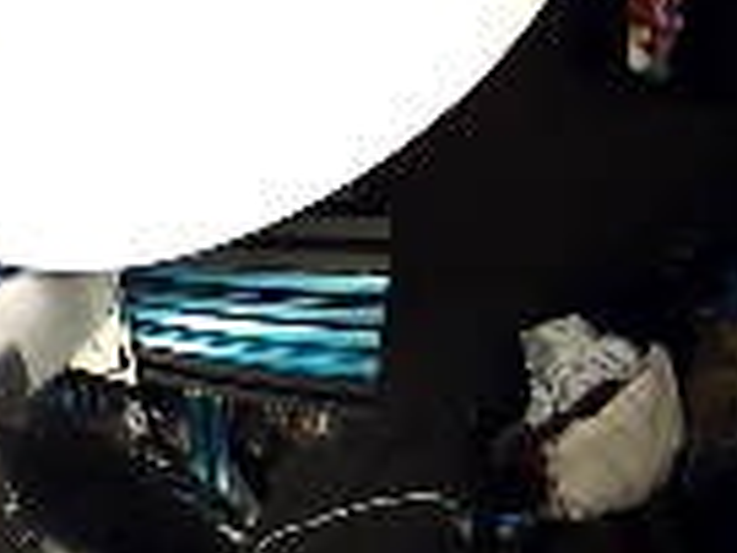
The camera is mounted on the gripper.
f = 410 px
depth of the spot at pixel x=382, y=24
Measure in cm. Leave out the unit.
=> 19.8
How far away does the spot at pixel x=365, y=159 sit from the point where this was shot, in cm? Leave out the unit.
=> 23.0
What's the difference between how far the spot at pixel x=203, y=246 is and how far the spot at pixel x=262, y=51 is from the camera, in cm? Leave out the unit.
=> 5.4
Need to know how much deeper the spot at pixel x=344, y=447 is than the spot at pixel x=268, y=230. Measure in cm. Leave out the unit.
=> 100.8
The spot at pixel x=474, y=290 is how far from the camera, in cm? Leave out the unit.
=> 53.6
